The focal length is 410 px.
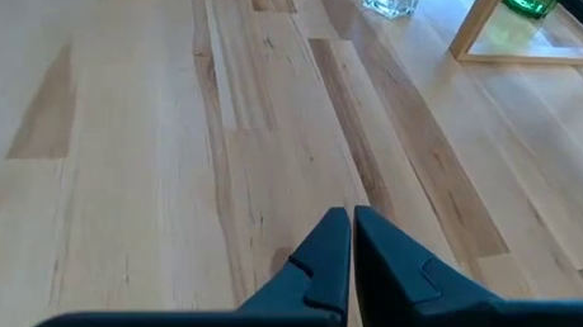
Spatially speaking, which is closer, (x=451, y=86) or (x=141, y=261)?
(x=141, y=261)

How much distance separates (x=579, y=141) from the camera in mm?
362

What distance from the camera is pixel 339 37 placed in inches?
15.44

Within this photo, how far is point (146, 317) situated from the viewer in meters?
0.036

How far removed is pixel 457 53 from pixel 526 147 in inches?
4.74

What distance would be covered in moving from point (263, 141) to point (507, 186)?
7.41 inches

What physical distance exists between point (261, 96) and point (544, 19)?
422 millimetres

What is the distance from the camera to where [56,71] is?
29.4cm

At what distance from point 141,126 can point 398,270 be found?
9.55 inches

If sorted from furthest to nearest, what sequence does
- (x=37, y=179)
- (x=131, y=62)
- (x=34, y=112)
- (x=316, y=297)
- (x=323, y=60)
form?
(x=323, y=60)
(x=131, y=62)
(x=34, y=112)
(x=37, y=179)
(x=316, y=297)

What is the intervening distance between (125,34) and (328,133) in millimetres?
182

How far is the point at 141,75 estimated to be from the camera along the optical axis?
0.307m

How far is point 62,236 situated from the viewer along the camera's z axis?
22.0cm

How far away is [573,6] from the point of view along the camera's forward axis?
0.539m

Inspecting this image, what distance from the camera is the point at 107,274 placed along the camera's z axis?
212 millimetres

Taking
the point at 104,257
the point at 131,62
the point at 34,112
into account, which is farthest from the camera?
the point at 131,62

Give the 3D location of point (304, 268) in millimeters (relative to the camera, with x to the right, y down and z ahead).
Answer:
(2, 18, 71)

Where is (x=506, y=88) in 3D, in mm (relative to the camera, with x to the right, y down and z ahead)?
(212, -75, 393)

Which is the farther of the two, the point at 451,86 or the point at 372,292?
the point at 451,86

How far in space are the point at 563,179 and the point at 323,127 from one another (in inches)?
7.98

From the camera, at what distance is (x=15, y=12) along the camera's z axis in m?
0.324

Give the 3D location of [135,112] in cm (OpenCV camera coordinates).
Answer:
(-10.5, -3.5, 28.3)

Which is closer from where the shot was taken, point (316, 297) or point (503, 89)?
point (316, 297)
